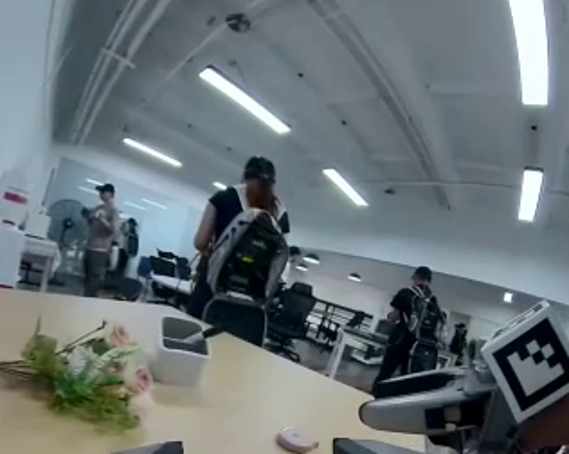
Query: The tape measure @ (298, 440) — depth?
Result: around 298 mm
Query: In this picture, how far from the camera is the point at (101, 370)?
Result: around 236 mm
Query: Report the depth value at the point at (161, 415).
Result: around 271 mm
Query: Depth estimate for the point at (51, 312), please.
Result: around 485 mm
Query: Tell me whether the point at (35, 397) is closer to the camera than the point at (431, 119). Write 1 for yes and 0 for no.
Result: 1
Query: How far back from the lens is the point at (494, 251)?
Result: around 4278 mm
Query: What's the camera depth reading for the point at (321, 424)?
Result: around 388 mm
